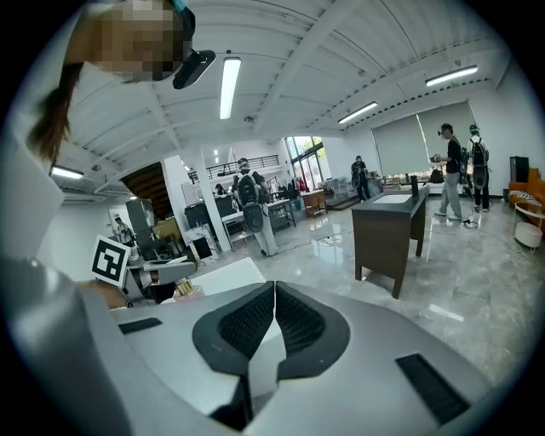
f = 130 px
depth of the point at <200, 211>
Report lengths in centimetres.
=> I'd say 295.5 centimetres.
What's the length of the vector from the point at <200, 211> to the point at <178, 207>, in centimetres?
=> roughly 64.1 centimetres
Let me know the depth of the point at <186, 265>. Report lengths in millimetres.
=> Somewhere near 204 millimetres.
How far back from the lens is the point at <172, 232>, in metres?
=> That's 2.554 metres.
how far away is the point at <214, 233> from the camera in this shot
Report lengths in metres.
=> Approximately 3.153 metres.
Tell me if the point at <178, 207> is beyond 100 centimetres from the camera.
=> Yes.
